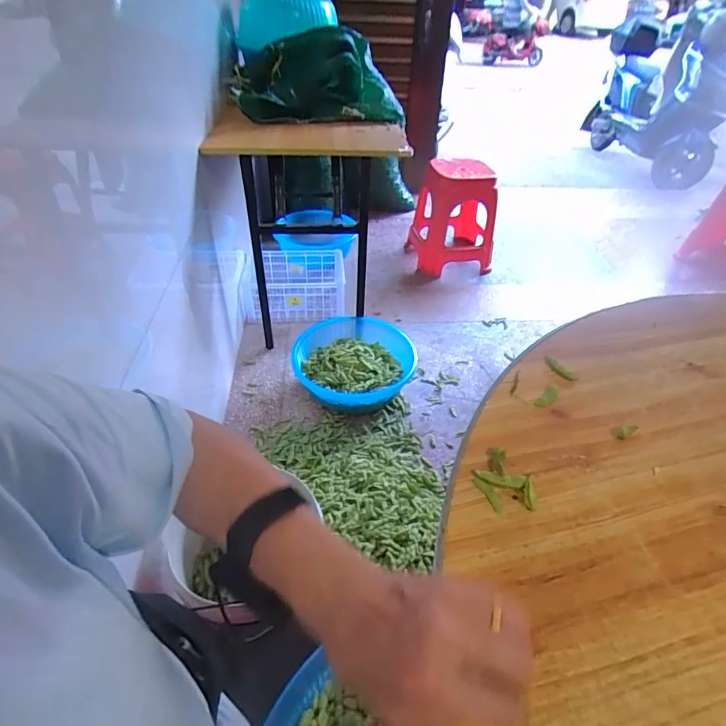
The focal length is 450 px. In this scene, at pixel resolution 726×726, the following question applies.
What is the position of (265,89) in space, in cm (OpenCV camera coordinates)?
(-32.5, -90.8, 150.3)

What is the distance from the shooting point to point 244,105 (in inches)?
59.56

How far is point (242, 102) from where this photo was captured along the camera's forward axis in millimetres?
1510

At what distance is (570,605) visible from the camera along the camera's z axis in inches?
14.72

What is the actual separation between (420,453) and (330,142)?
1019mm

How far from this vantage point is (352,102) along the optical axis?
5.145ft

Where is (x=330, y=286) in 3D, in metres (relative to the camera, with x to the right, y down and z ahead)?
(-0.136, -0.325, 1.920)

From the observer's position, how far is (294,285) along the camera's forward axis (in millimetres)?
1903

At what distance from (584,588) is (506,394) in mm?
232

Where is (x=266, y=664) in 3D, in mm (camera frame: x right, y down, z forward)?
(-125, 391, 588)

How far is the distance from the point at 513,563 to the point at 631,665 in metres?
0.10

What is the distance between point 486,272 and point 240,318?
3.987 ft

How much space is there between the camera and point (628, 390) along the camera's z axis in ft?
1.87

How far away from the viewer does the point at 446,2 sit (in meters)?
1.99

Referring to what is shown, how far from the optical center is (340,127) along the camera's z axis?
1448 millimetres

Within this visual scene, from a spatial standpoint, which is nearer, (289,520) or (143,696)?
(143,696)

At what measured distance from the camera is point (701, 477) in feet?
1.55

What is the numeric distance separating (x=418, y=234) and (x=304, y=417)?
1332 millimetres

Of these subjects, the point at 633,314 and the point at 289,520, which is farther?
the point at 633,314

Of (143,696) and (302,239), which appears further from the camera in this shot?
(302,239)

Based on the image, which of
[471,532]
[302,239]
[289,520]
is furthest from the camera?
[302,239]

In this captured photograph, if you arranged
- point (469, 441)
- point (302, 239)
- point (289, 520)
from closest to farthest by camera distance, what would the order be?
point (289, 520), point (469, 441), point (302, 239)

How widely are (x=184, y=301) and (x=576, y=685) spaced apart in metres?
1.76
